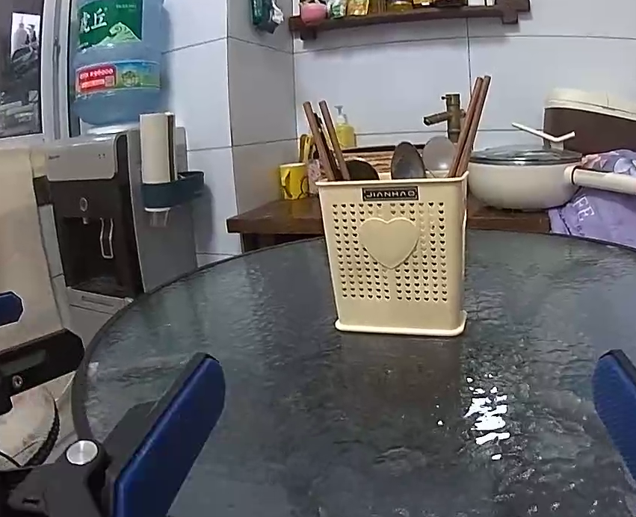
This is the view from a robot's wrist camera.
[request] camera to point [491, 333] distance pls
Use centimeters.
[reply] 43.2 cm
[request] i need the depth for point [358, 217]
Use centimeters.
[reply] 43.5 cm
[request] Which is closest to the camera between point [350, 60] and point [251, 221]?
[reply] point [251, 221]
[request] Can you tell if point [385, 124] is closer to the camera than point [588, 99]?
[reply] no
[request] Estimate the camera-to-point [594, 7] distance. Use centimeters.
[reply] 105.6 cm
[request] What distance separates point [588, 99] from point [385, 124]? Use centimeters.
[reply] 64.9 cm
